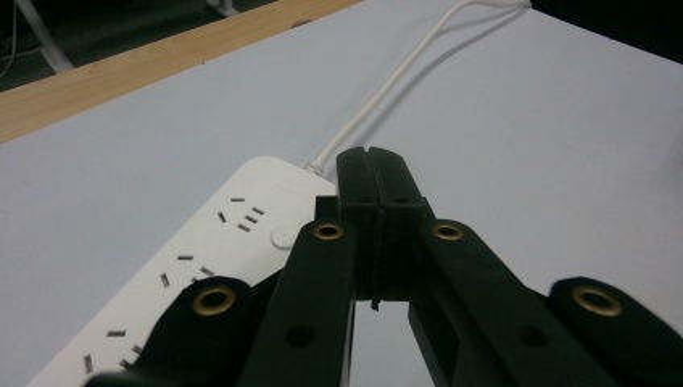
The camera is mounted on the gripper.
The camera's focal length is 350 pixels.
Question: Which would the camera see as farther away: the surface at (554, 247) or the small round button near (282, 236)?
Answer: the surface at (554, 247)

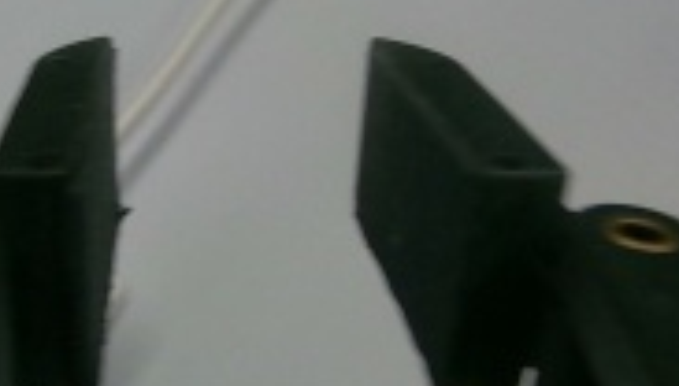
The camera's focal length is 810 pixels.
Question: Which would the camera see as farther away: the surface at (465, 306) or the surface at (640, 9)?
Answer: the surface at (640, 9)

